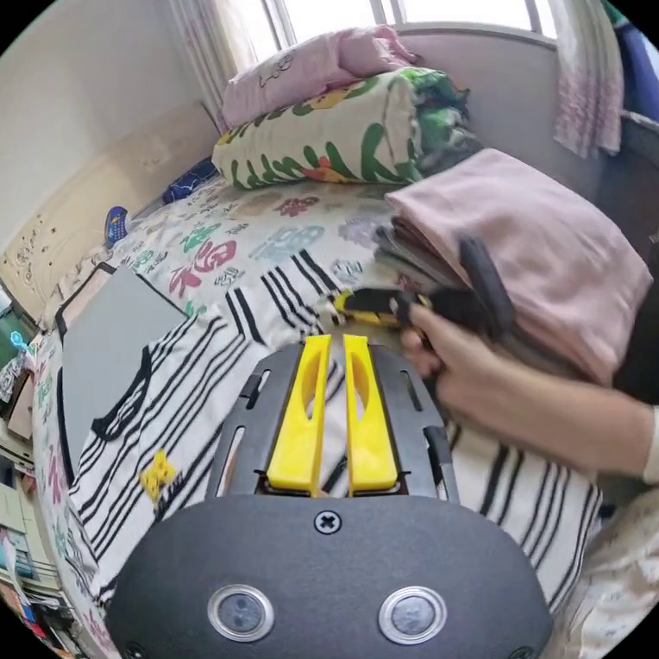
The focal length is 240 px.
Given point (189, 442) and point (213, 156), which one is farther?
point (213, 156)

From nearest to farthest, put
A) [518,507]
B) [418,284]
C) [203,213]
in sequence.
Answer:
[518,507]
[418,284]
[203,213]

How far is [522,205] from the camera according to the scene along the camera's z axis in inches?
13.47

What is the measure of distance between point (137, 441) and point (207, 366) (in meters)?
0.249

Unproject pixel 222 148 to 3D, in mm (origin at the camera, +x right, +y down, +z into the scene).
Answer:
(-649, -1081, 1136)

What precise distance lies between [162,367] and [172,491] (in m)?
0.303

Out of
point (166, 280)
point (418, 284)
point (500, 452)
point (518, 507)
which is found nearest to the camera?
point (518, 507)

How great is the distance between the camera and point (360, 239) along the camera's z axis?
639 mm

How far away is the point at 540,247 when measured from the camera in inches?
12.11

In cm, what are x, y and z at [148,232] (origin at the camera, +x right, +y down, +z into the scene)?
(-126.4, -67.9, 134.2)

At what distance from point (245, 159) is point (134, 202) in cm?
160.7

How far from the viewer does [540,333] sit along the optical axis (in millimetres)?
300

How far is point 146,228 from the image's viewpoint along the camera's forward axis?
1440 millimetres

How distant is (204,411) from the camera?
0.416 meters

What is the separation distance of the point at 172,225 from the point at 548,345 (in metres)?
1.755

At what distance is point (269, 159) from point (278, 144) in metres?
0.093

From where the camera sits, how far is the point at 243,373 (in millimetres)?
450

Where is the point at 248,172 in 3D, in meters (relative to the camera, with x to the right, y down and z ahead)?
(-0.427, -0.825, 1.081)

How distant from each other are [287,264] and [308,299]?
0.533 ft

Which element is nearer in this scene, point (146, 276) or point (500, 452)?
point (500, 452)

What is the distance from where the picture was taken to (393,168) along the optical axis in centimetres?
67.7

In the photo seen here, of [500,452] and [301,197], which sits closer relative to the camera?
[500,452]

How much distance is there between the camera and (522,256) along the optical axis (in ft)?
1.065
